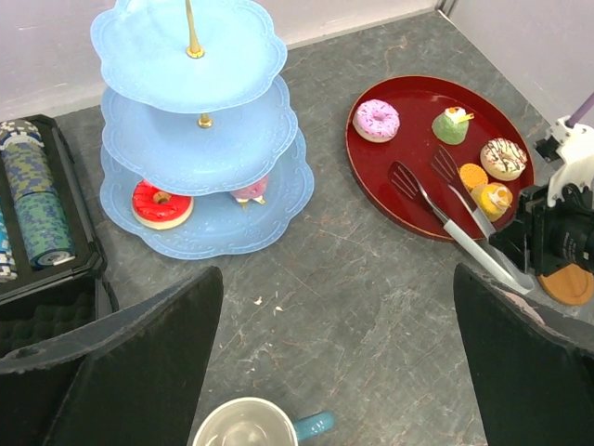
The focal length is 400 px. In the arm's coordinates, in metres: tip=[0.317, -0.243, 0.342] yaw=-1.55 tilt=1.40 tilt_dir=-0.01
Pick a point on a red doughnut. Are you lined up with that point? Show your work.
Red doughnut: pixel (161, 208)
Spot straight below the gripper: (282, 391)
Gap right in the picture ≈ -0.151 m
Gap up in the picture ≈ 0.183 m
Picture right, in the arm's axes = (cos(yaw), sin(yaw)) = (cos(-1.55), sin(-1.55)) = (0.021, -1.000)
Picture up, in the arm's axes = (-sin(yaw), cos(yaw)) = (1.000, 0.021)
Move = gap right × picture right + gap up × picture up = -0.151 × (0.021, -1.000) + 0.183 × (1.000, 0.021) = (0.180, 0.155) m
Goal = tip + move = (0.317, -0.243) + (0.180, 0.155) = (0.497, -0.088) m
Length of the move = √(0.180² + 0.155²) = 0.238 m
Lined up (within 0.02 m)? 0.238 ≥ 0.02, so no
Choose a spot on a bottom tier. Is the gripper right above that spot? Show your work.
Bottom tier: pixel (226, 228)
Spot straight below the gripper: (282, 391)
Gap right in the picture ≈ -0.081 m
Gap up in the picture ≈ 0.184 m
Picture right, in the arm's axes = (cos(yaw), sin(yaw)) = (cos(-1.55), sin(-1.55)) = (0.021, -1.000)
Picture up, in the arm's axes = (-sin(yaw), cos(yaw)) = (1.000, 0.021)
Move = gap right × picture right + gap up × picture up = -0.081 × (0.021, -1.000) + 0.184 × (1.000, 0.021) = (0.182, 0.085) m
Goal = tip + move = (0.317, -0.243) + (0.182, 0.085) = (0.499, -0.158) m
Length of the move = √(0.182² + 0.085²) = 0.201 m
Lined up (within 0.02 m)? 0.201 ≥ 0.02, so no
